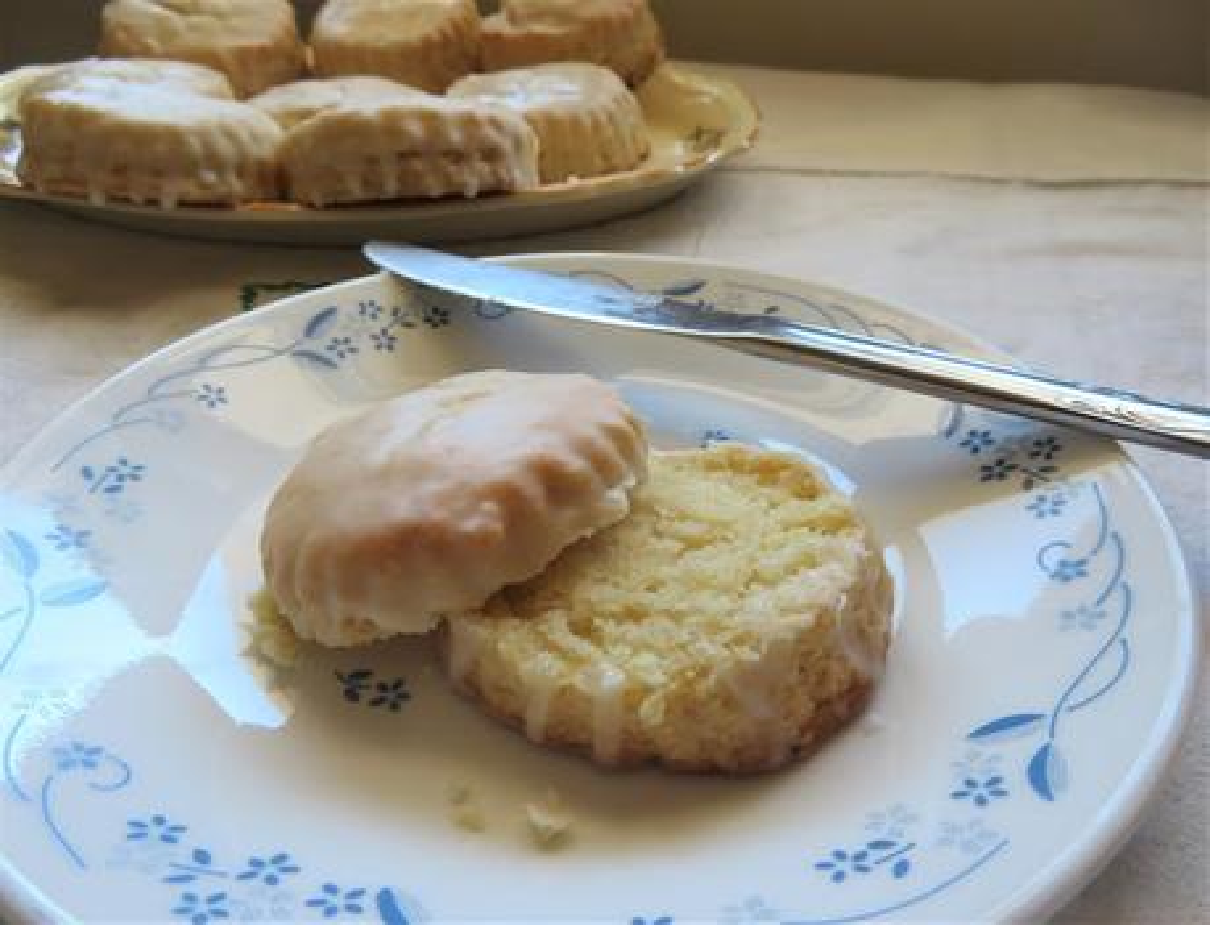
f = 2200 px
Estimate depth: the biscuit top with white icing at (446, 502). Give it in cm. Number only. 32.9
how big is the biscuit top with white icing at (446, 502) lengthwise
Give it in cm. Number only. 6.1
